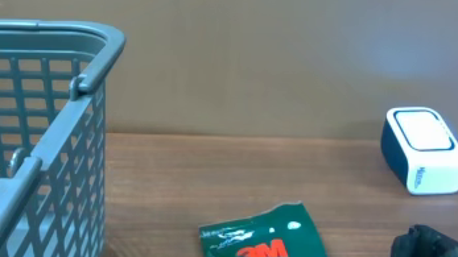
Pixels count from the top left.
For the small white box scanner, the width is 4.0 inches.
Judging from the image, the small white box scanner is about 5.7 inches long.
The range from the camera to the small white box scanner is 24.6 inches.
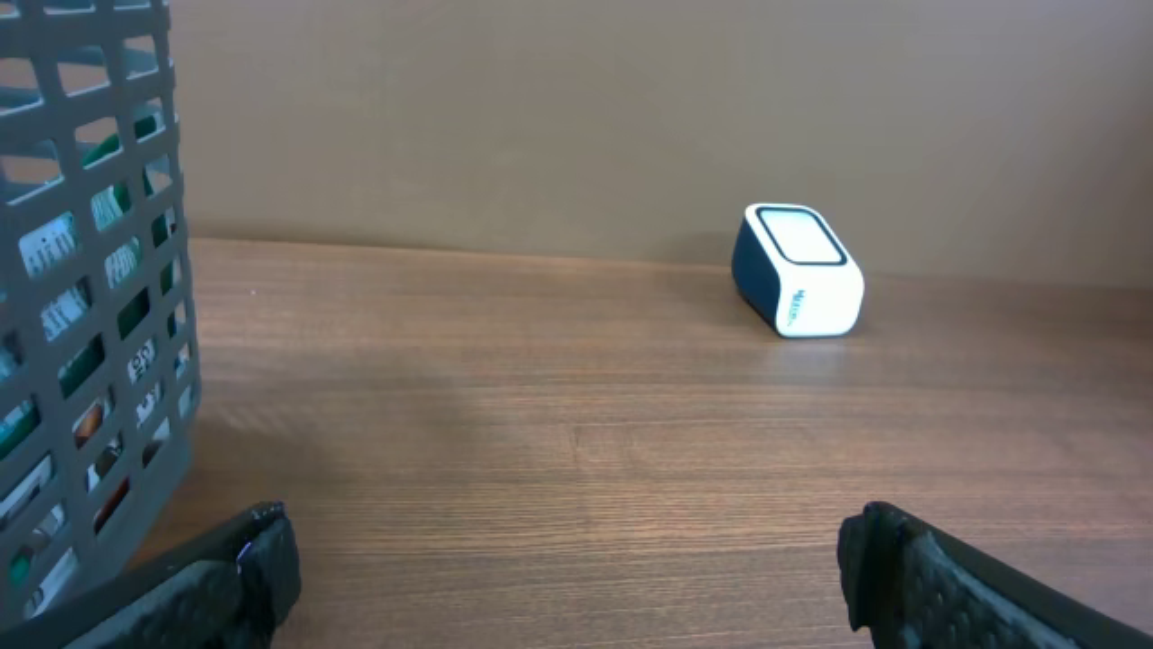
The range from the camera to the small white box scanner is 20.2 inches.
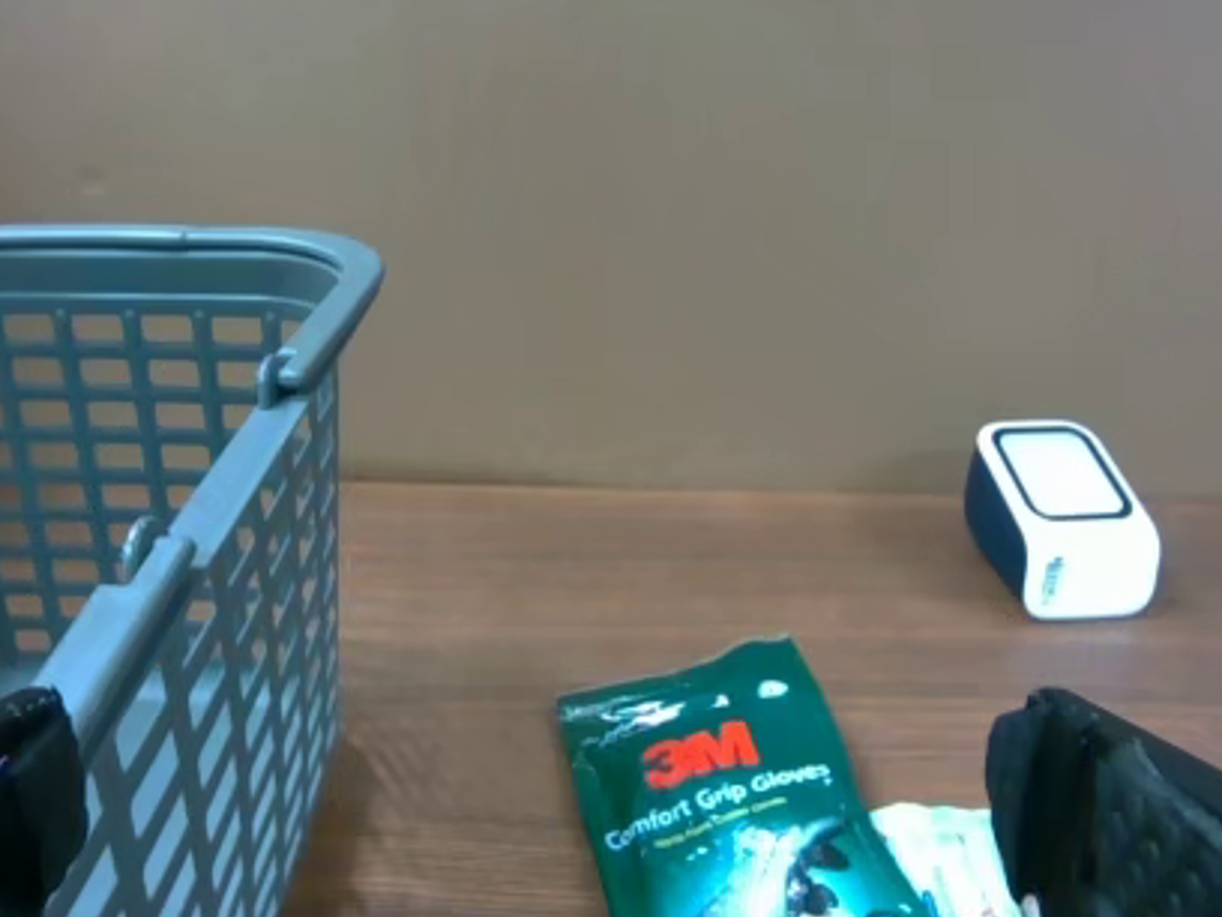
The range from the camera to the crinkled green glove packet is 17.2 inches.
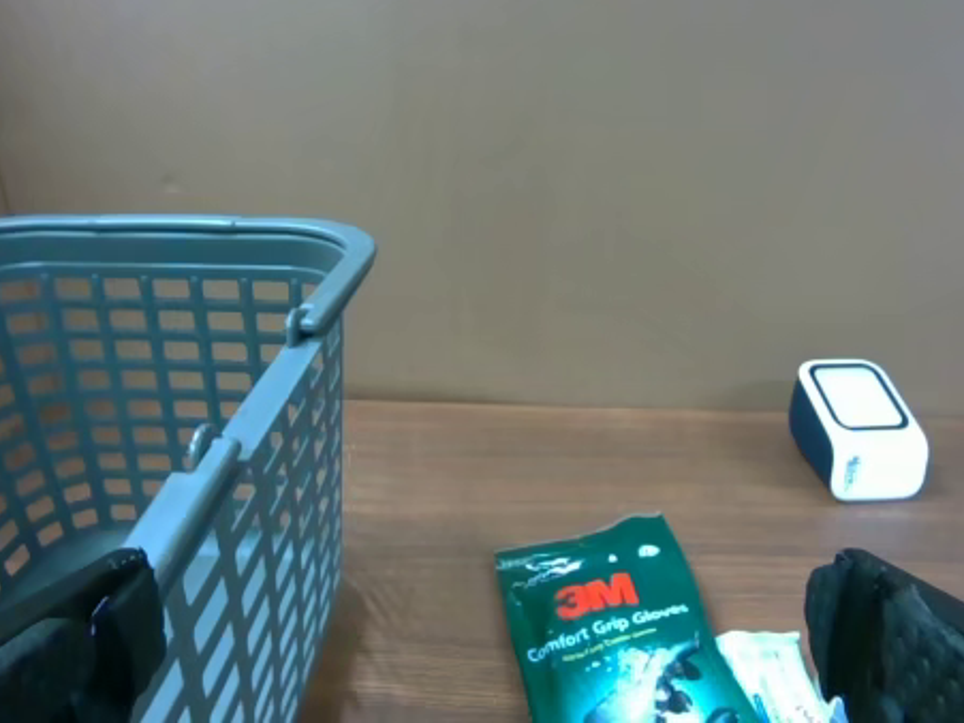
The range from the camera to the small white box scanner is 24.8 inches.
